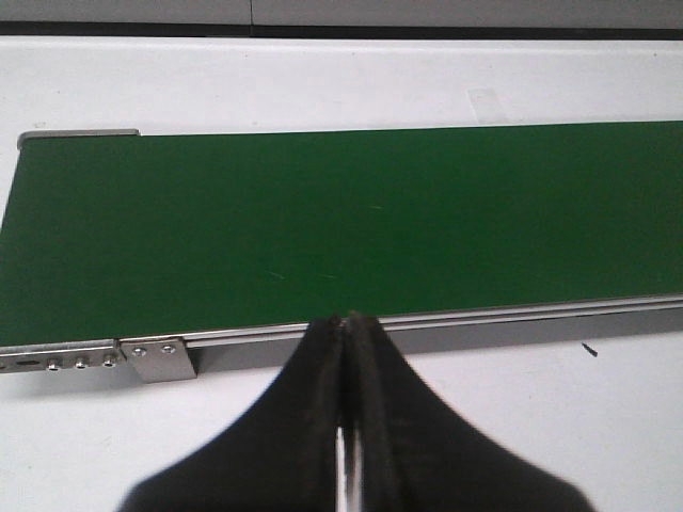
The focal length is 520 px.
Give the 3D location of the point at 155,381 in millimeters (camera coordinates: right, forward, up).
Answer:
(-122, 344, -97)

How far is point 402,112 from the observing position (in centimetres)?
50.0

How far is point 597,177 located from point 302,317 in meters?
0.24

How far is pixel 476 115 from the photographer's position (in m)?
0.51

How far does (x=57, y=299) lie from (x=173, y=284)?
6.3cm

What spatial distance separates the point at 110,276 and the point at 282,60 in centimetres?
30.1

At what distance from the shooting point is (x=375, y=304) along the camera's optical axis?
0.32 metres

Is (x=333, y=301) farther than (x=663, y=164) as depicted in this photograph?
No

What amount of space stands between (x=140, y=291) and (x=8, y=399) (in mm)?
120

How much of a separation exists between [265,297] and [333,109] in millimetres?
243

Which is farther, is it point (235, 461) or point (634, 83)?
point (634, 83)

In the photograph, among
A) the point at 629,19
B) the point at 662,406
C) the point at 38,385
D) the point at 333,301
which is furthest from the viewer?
the point at 629,19

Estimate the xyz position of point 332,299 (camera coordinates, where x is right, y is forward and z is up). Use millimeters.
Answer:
(-6, 314, -40)

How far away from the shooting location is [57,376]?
0.34 meters

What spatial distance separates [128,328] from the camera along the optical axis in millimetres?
293

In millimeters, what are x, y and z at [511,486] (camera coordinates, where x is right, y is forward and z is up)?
(20, 61, -30)

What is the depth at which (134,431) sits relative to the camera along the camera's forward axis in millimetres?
330

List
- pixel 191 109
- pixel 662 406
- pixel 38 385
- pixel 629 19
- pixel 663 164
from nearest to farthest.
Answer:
pixel 38 385 → pixel 662 406 → pixel 663 164 → pixel 191 109 → pixel 629 19

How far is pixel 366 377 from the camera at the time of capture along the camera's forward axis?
3.54 inches

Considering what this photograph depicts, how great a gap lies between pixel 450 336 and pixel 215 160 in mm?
211

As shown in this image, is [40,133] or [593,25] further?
[593,25]

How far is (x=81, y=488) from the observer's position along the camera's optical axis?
0.31m

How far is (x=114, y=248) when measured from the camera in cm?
31.9
